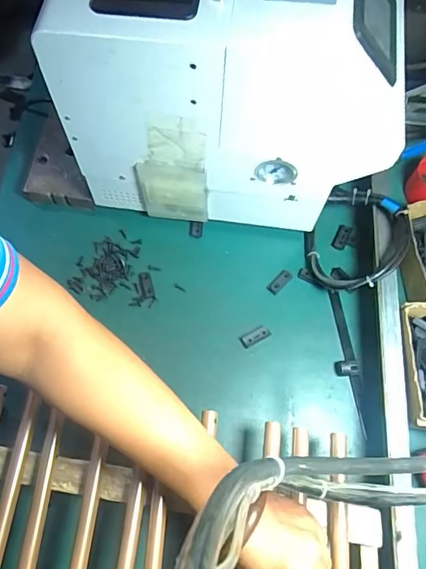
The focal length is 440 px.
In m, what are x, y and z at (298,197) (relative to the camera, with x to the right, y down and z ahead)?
(0.100, -0.104, 0.543)

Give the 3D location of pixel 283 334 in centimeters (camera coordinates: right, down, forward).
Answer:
(8.7, 6.4, 57.0)

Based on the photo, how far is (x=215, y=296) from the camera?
59.3 centimetres

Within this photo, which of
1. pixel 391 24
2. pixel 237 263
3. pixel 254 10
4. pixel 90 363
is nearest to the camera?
pixel 90 363

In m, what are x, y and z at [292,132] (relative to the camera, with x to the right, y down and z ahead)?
(0.081, -0.158, 0.471)

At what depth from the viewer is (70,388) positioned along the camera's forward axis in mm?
331

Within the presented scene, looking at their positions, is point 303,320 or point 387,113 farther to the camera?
point 303,320

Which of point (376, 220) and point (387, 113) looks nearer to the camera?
point (387, 113)

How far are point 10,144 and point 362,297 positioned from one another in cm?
164.7

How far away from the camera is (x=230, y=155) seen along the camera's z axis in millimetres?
488

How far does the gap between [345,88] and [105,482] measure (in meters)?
0.460

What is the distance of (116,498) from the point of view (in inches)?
17.38

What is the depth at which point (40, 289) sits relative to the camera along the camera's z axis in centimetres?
31.0

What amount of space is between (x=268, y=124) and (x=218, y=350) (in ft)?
0.883

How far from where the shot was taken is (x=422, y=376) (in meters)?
0.521

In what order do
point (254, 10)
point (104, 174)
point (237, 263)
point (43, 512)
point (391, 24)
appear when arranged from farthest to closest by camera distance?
1. point (237, 263)
2. point (104, 174)
3. point (391, 24)
4. point (43, 512)
5. point (254, 10)

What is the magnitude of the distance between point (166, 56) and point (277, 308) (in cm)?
32.9

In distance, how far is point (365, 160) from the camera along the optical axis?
480 mm

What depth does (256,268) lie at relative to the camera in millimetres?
603

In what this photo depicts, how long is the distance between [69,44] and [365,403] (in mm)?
481

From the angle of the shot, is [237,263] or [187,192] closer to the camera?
[187,192]

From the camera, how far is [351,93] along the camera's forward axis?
0.450m

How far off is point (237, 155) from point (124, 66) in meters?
0.152
